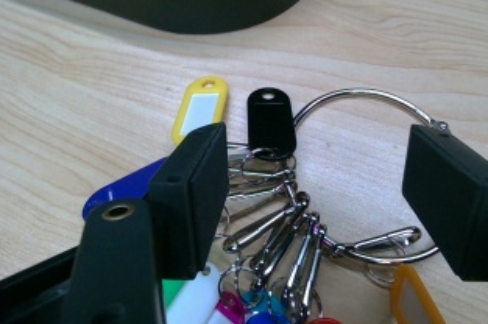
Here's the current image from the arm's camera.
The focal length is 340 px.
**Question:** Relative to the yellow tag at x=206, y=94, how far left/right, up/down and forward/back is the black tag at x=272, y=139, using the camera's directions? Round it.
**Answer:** right by 3 centimetres, then down by 2 centimetres, then back by 2 centimetres

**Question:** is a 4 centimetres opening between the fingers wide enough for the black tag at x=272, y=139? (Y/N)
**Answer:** Y

